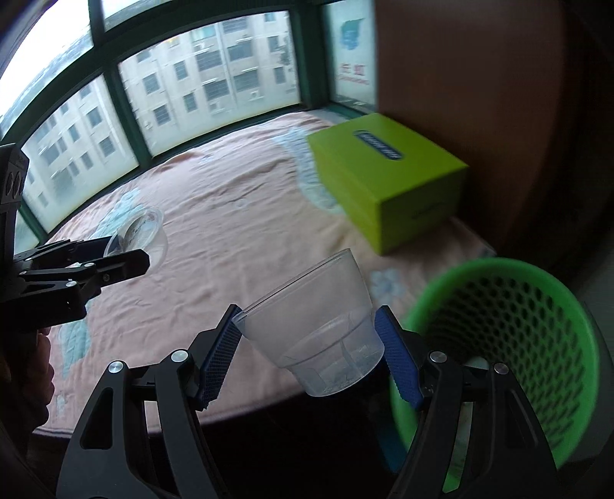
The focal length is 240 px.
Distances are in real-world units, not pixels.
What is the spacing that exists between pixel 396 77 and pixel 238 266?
0.367 meters

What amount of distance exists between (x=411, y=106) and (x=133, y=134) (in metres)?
0.752

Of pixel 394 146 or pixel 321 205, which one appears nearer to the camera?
pixel 394 146

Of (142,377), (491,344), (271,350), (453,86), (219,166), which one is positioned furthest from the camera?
(219,166)

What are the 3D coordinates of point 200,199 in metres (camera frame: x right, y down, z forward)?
(-0.214, -0.095, 0.423)

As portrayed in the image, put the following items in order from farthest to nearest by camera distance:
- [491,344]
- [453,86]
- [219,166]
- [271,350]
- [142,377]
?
[219,166], [491,344], [453,86], [271,350], [142,377]

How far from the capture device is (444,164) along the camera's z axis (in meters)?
0.231

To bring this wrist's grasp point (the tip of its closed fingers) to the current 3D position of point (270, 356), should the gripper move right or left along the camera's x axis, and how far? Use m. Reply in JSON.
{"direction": "left", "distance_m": 0.022}

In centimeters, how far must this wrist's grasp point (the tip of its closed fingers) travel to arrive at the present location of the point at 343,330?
2.1

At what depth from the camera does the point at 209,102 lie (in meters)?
0.608

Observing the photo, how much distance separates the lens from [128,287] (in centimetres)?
29.9

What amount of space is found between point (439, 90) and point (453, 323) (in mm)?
315

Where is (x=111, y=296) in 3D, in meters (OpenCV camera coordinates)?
(-0.336, 0.082, 0.290)

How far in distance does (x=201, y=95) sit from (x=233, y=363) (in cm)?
75.2

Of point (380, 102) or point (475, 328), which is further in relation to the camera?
point (380, 102)

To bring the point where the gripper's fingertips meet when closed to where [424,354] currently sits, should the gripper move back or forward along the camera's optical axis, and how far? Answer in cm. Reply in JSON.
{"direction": "back", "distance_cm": 5.5}

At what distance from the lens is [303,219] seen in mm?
343

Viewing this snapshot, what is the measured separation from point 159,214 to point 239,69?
0.691 m

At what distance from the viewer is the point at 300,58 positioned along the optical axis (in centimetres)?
59.6

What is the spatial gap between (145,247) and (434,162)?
0.300 m

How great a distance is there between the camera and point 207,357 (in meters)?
0.074

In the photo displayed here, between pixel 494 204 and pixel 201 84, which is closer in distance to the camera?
pixel 494 204

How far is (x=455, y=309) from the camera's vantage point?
0.823 ft

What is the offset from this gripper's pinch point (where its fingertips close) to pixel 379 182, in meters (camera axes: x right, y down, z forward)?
(0.072, -0.104, 0.105)

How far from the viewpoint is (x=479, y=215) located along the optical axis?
0.865 ft

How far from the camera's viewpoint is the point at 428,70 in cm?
21.9

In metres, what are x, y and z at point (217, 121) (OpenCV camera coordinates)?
(-0.305, -0.423, 0.667)
